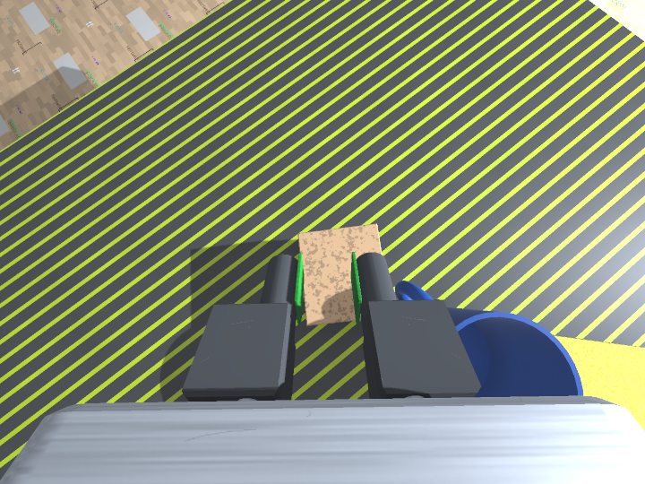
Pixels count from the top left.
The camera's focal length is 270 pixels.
Prompt: Depth reading at the box seen at (333, 270)?
a: 358 mm
b: 601 mm
c: 214 mm
Response: c

Prompt: depth from camera for point (545, 131)
a: 590 mm
b: 282 mm
Response: b

Prompt: Is it more than 120 mm from the camera to point (499, 224)?
a: Yes
b: No
Response: a

Prompt: Point (348, 288) is how far from the camera?
a: 210 mm
b: 392 mm
c: 113 mm
Response: a

Prompt: Can you tell how far point (629, 207) is from the camera?
a: 130 mm
b: 261 mm
Response: b

